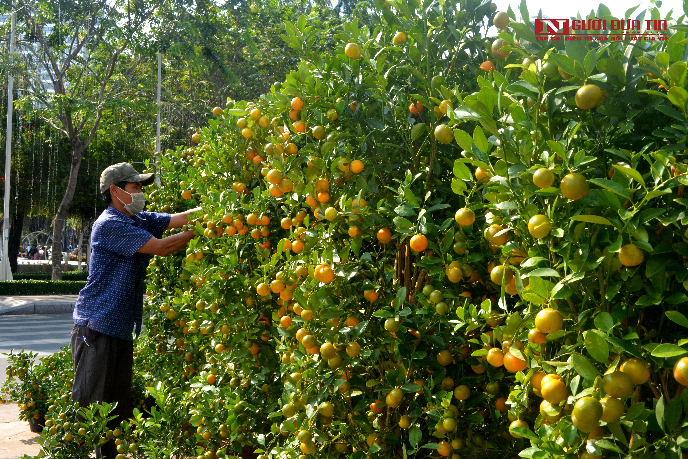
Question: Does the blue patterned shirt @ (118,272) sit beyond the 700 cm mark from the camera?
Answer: no

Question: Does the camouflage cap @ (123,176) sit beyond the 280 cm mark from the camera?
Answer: yes

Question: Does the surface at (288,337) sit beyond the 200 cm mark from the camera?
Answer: yes

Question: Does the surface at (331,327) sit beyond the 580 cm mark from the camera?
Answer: no

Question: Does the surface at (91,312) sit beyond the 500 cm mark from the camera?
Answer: no

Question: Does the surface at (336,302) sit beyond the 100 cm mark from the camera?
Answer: yes

